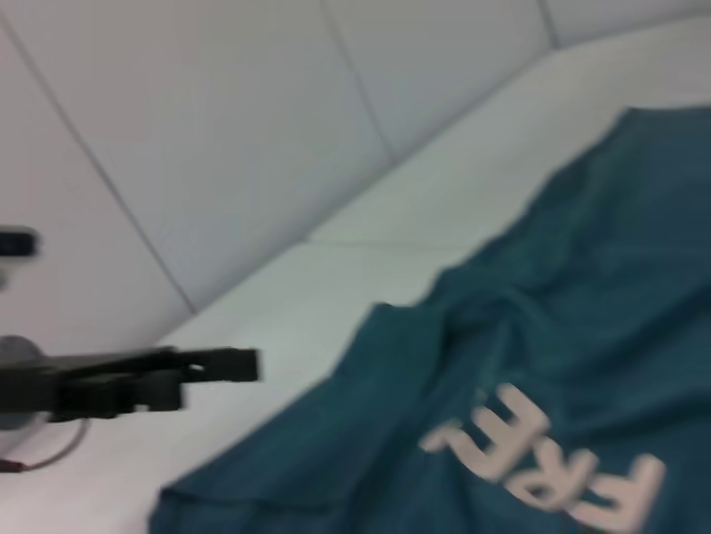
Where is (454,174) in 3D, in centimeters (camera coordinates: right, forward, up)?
(12.3, 88.9, 12.5)

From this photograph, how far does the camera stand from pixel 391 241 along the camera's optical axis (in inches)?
31.05

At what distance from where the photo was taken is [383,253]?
30.29 inches

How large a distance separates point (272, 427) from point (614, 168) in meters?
0.393

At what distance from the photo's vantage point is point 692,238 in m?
0.494

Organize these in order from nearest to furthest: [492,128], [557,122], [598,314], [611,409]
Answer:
[611,409] → [598,314] → [557,122] → [492,128]

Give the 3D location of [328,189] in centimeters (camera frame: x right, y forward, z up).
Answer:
(-5.1, 102.1, 12.1)

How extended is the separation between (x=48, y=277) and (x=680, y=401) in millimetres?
729

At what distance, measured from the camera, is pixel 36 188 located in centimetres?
80.4

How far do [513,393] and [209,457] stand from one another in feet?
0.931

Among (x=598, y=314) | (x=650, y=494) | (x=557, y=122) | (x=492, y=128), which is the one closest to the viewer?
(x=650, y=494)

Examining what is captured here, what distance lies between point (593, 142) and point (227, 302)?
488 millimetres

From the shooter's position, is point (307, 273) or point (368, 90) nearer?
point (307, 273)

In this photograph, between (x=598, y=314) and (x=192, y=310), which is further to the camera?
(x=192, y=310)

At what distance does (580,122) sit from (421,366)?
1.506ft

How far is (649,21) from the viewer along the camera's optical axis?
3.397 ft

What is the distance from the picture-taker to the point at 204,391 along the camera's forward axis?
680 millimetres

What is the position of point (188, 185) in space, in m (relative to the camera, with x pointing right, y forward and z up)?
(-0.232, 0.906, 0.112)

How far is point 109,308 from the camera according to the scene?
0.876 metres

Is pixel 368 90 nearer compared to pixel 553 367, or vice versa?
pixel 553 367

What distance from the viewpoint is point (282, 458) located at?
49.7 centimetres

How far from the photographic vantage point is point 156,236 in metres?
0.894

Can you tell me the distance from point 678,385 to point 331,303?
41.1 cm
